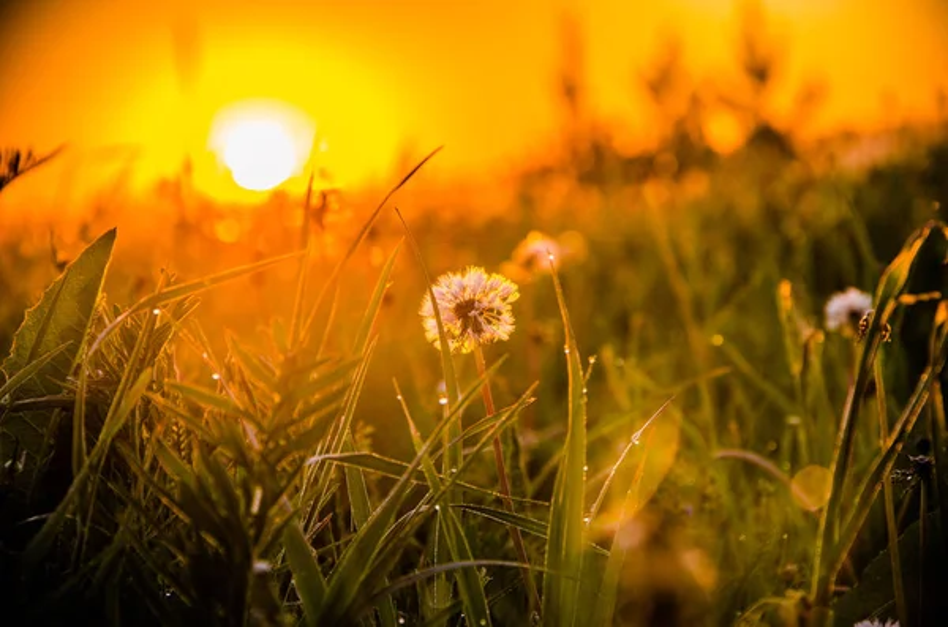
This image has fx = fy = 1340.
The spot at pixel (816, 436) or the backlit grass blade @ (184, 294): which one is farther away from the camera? As for the spot at pixel (816, 436) and the backlit grass blade @ (184, 294), the farther away is the spot at pixel (816, 436).
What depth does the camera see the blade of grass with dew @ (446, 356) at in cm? The depth of the blade of grass with dew @ (446, 356) is 50.3 centimeters.
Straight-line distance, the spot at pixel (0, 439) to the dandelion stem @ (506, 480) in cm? The real-world distance between the spot at pixel (0, 439) and the dandelion stem @ (506, 480) is approximately 20.2 centimeters.
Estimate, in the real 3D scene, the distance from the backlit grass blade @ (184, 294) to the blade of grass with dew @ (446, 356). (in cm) The backlit grass blade @ (184, 294) and the blade of grass with dew @ (446, 356) sit about 10.0 centimeters from each other.
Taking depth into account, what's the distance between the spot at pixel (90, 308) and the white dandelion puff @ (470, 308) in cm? Going straight from the spot at pixel (90, 308) to the white dandelion puff @ (470, 308) covers 15.3 centimeters.
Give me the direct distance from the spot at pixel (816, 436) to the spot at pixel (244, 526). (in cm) The distance of the spot at pixel (816, 436) from the spot at pixel (244, 526) is about 39.1 centimeters.
